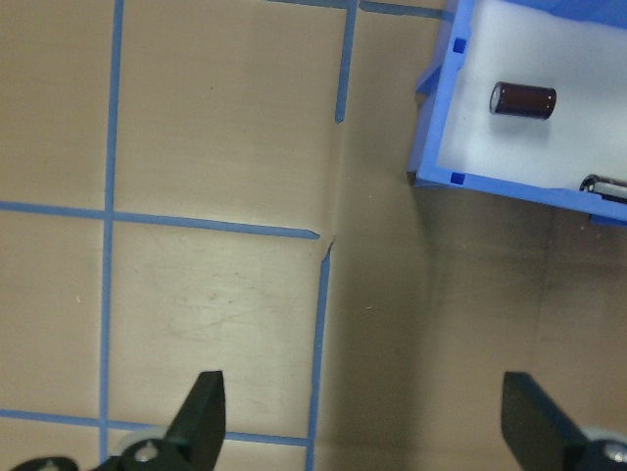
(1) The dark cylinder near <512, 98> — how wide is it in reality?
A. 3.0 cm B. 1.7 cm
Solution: A. 3.0 cm
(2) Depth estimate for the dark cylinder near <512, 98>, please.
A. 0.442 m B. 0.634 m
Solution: A. 0.442 m
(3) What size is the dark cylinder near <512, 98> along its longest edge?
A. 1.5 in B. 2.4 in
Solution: B. 2.4 in
